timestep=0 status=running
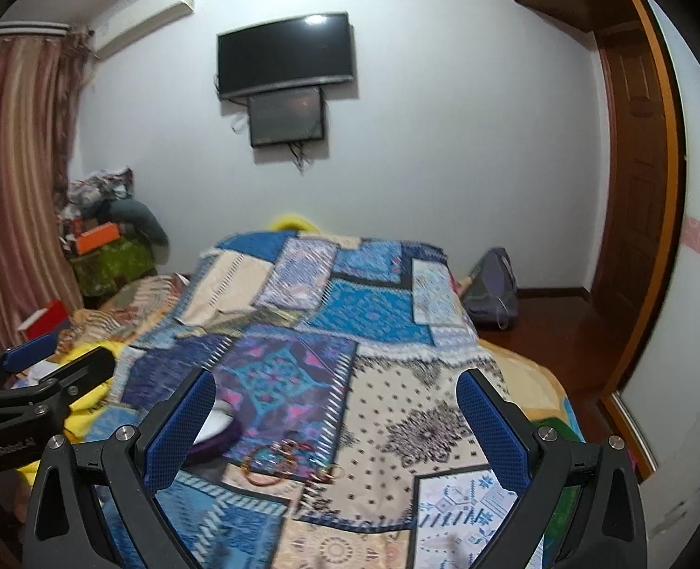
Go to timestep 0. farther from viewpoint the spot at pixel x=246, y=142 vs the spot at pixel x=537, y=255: The spot at pixel x=537, y=255
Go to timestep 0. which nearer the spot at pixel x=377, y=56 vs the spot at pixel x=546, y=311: The spot at pixel x=377, y=56
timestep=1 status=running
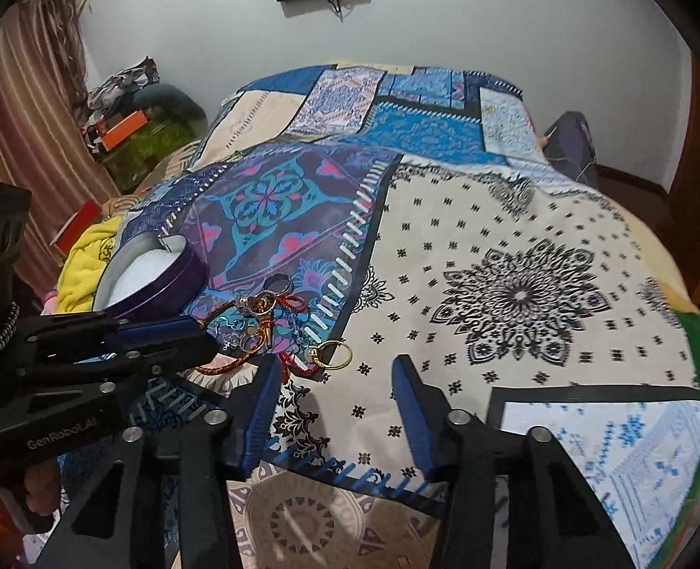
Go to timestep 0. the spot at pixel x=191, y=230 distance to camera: 1.6 m
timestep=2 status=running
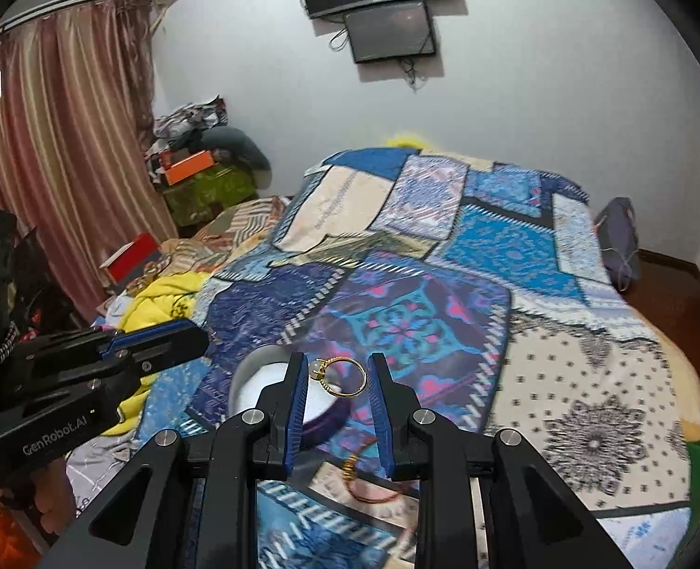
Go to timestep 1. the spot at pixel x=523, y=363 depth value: 0.1 m
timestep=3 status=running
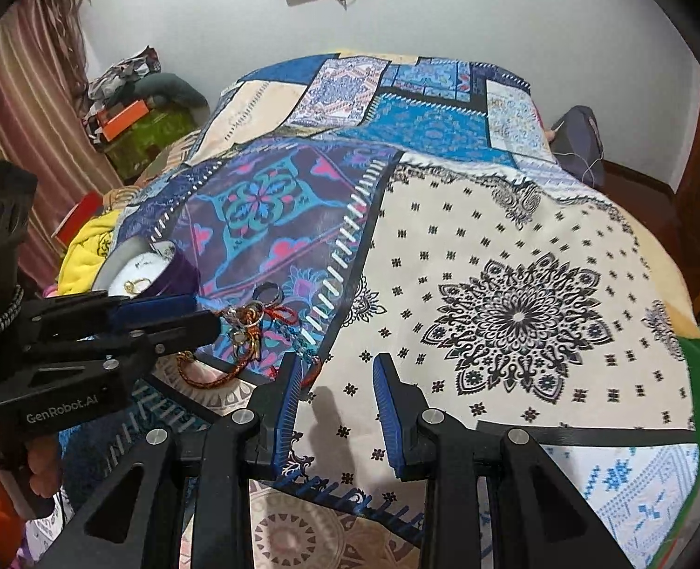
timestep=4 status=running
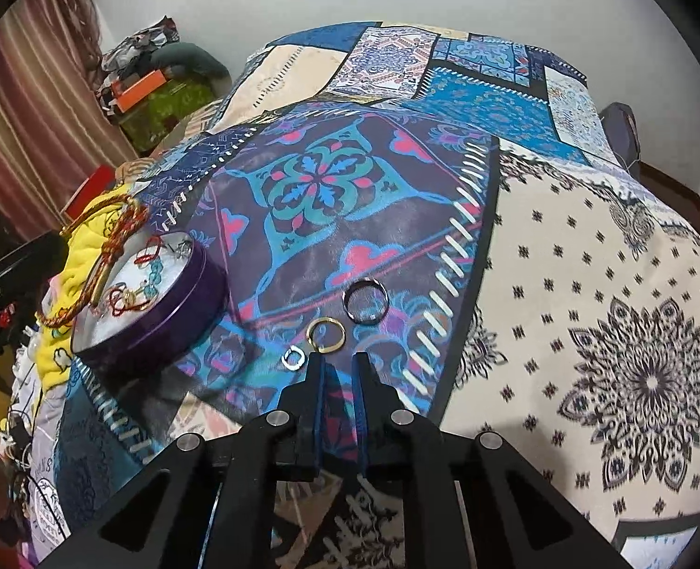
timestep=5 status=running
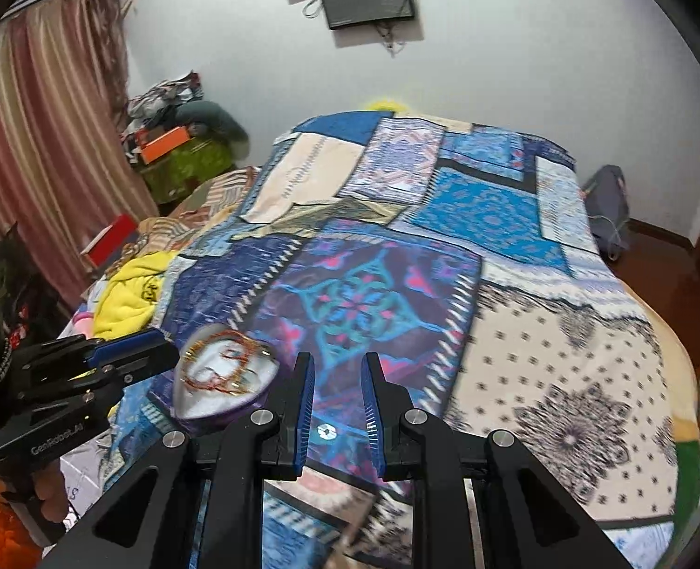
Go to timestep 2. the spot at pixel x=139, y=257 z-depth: 1.0 m
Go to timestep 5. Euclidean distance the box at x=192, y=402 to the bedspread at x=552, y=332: 0.3 m
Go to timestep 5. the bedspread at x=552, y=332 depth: 0.2 m
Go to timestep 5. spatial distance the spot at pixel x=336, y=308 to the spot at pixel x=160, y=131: 1.6 m
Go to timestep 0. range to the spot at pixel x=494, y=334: 1.4 m
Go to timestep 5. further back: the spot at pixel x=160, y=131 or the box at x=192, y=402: The spot at pixel x=160, y=131
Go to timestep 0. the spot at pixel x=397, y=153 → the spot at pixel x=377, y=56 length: 0.6 m
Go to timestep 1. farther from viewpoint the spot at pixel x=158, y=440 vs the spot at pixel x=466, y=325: The spot at pixel x=466, y=325
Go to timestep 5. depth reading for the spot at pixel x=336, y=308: 0.3 m
